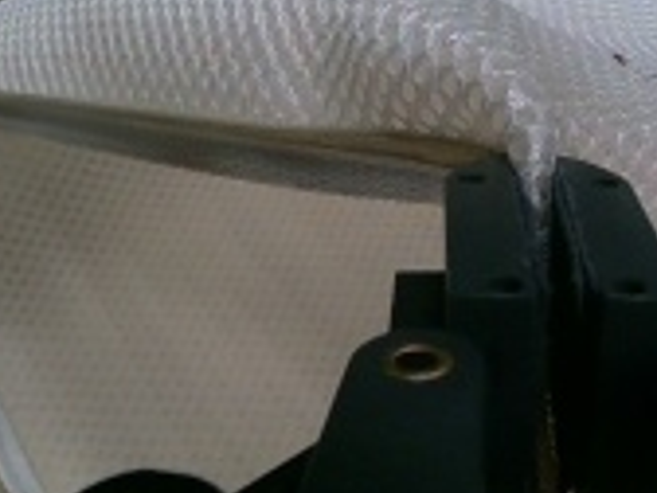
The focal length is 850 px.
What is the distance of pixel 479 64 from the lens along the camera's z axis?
12.7 cm

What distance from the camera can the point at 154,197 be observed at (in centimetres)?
25.7

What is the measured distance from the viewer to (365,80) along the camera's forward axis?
138 millimetres

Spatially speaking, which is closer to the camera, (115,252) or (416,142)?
(416,142)

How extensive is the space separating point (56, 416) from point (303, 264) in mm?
76

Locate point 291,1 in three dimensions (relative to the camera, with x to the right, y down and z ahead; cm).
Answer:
(-0.6, -4.1, 14.3)

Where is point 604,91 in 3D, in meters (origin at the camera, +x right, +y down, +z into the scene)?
(0.056, -0.031, 0.166)

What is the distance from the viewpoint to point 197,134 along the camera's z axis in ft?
0.533

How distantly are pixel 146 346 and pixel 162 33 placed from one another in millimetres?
111

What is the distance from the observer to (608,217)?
3.66 inches

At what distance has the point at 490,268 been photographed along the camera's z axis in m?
0.084

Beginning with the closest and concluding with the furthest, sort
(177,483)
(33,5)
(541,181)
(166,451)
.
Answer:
(177,483), (541,181), (33,5), (166,451)

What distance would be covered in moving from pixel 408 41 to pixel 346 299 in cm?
12.6

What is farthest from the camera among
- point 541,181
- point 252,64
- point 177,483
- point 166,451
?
point 166,451

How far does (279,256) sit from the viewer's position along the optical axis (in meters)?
0.255

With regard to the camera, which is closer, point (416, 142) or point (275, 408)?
point (416, 142)

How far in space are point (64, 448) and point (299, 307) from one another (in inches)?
2.73

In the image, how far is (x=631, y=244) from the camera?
0.087 m

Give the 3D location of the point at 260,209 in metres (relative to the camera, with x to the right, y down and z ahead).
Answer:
(-0.020, -0.012, 0.262)

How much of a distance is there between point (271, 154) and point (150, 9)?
33 millimetres

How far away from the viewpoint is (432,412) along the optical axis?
0.067 meters

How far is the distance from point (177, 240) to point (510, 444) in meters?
0.186
